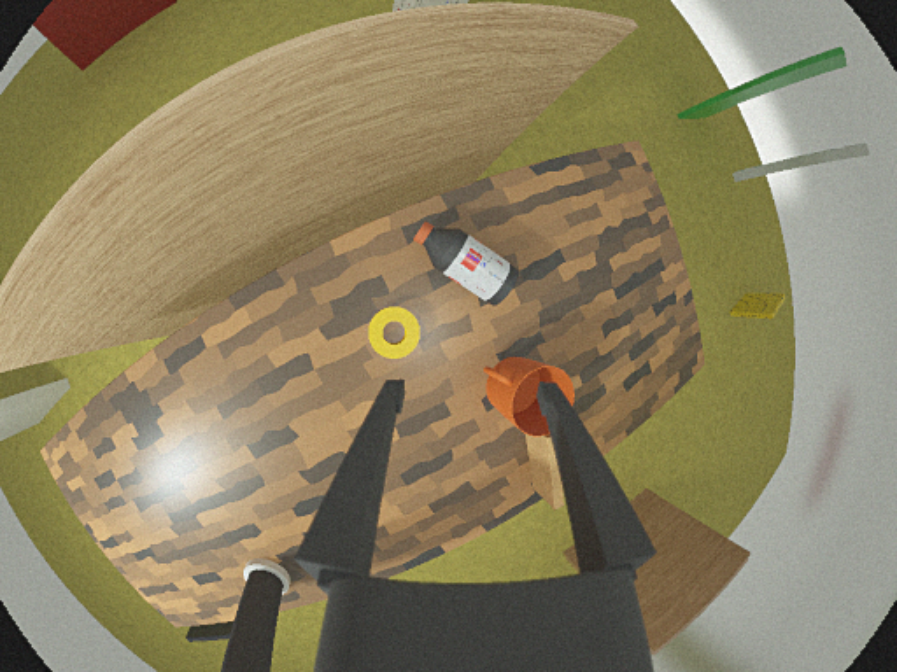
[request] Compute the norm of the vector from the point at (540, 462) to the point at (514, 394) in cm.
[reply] 16.7
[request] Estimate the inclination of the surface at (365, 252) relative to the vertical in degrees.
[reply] 90
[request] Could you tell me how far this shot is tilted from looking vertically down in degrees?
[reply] 15
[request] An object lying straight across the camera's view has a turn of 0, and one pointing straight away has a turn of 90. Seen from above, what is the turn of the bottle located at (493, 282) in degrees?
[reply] 32
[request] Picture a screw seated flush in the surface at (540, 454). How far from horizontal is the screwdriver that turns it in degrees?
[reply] 1
